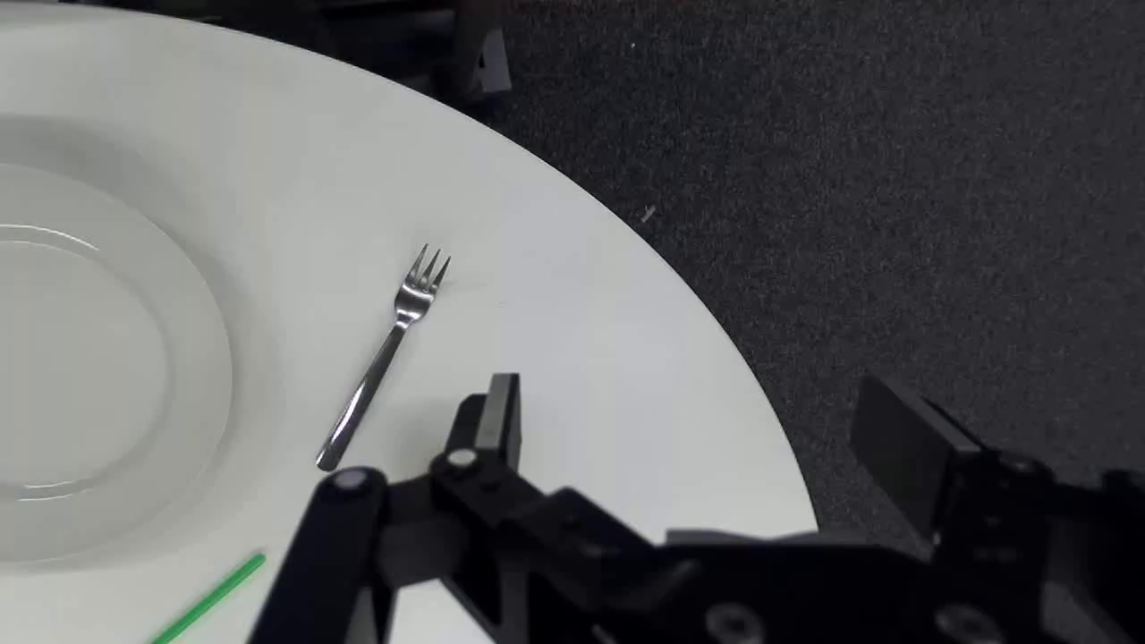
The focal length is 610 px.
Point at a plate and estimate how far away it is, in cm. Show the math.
Position in the image: (113, 334)
Edges: (115, 199), (115, 536)
Apparent span = 536 − 199 = 337 px
Actual span ≈ 22.6 cm
Depth = focal length × actual span ÷ apparent span = 610 × 22.6 ÷ 337 = 40.9 cm
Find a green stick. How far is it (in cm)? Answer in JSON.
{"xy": [256, 560], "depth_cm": 46.1}
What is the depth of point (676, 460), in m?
0.528
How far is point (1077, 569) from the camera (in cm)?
10.8
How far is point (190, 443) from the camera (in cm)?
42.0
